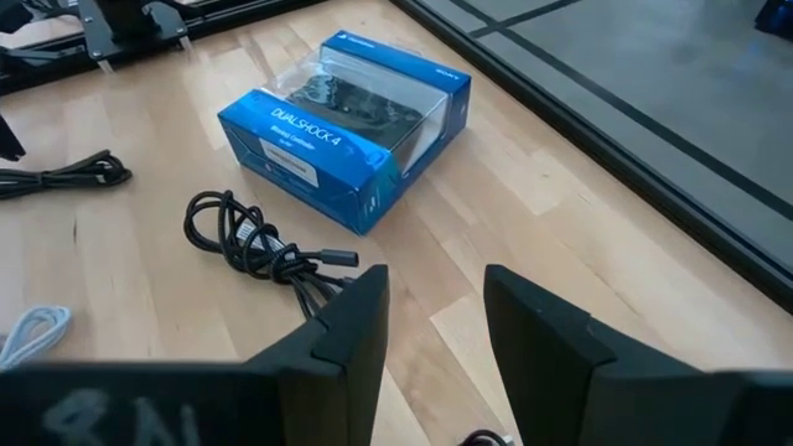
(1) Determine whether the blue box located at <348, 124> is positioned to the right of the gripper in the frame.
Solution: No
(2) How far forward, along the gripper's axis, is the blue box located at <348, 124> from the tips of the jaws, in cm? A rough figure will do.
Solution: 28
